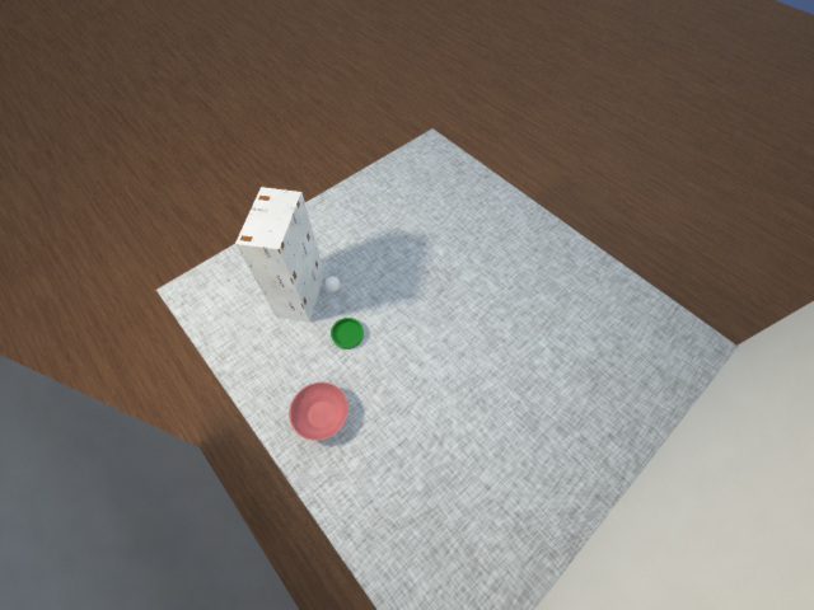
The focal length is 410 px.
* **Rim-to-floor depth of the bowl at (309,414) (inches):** 1.0in
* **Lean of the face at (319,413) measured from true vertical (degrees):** 90 deg
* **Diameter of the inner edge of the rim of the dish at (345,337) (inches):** 2.3in
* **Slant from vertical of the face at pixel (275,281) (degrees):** 0 deg
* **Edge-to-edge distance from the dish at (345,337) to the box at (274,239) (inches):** 2.0in
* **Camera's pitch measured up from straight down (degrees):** 30 deg
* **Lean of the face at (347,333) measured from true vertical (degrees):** 90 deg
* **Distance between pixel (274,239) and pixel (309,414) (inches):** 12.6in
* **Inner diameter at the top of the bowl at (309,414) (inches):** 3.9in
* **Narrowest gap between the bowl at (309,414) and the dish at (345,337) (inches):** 3.3in
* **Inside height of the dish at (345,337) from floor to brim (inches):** 0.4in
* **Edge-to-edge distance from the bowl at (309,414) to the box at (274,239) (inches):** 5.6in
